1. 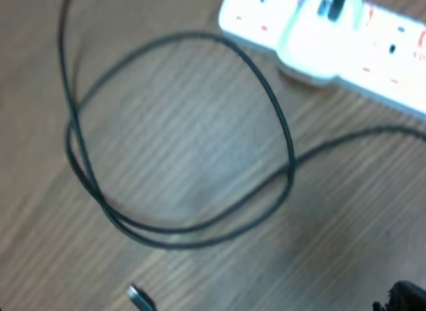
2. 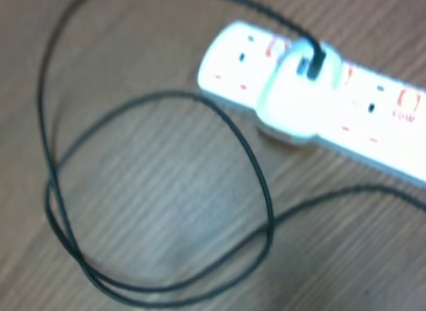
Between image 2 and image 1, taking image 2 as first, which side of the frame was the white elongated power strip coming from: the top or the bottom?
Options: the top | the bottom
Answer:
the bottom
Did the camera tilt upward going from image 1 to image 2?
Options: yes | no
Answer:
yes
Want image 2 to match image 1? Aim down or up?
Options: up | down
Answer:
down
